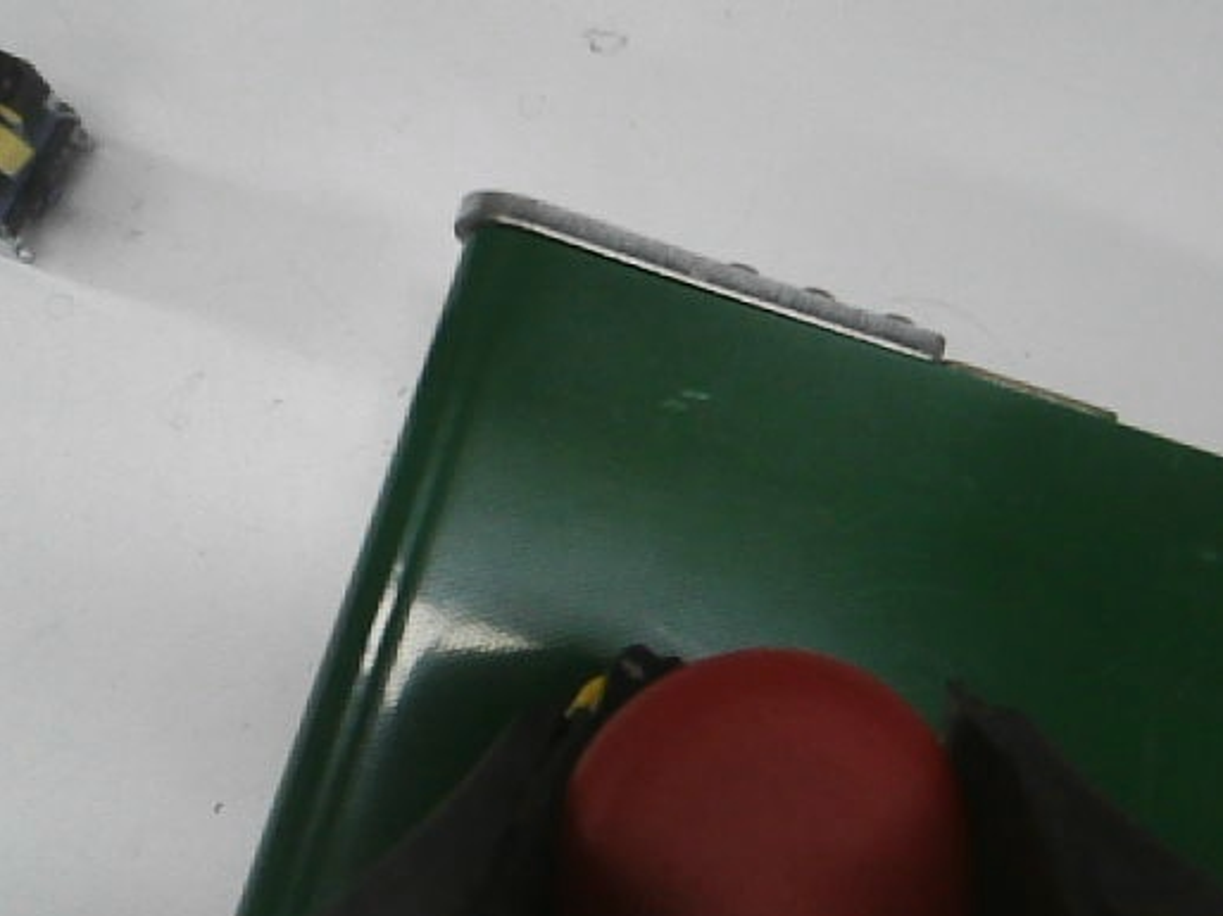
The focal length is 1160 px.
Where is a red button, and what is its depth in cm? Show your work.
Location: (767, 879)
Endpoints: (560, 885), (967, 885)
Size in the image = 967 - 560 = 407 px
Real size ≈ 3.8 cm
Depth = focal length × real size / size in the image = 1160 × 3.8 / 407 = 10.8 cm
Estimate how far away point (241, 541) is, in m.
0.23
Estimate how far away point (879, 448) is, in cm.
18.9
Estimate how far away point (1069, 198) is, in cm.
28.2
